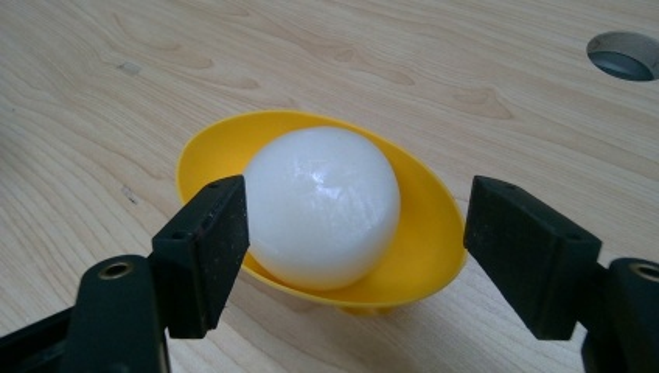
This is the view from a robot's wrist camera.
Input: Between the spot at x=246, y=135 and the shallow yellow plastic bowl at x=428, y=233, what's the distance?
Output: 9.6 cm
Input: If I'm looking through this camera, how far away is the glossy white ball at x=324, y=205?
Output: 12.3 cm
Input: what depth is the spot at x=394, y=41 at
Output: 26.1 cm
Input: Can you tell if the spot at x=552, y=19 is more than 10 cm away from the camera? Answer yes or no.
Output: Yes
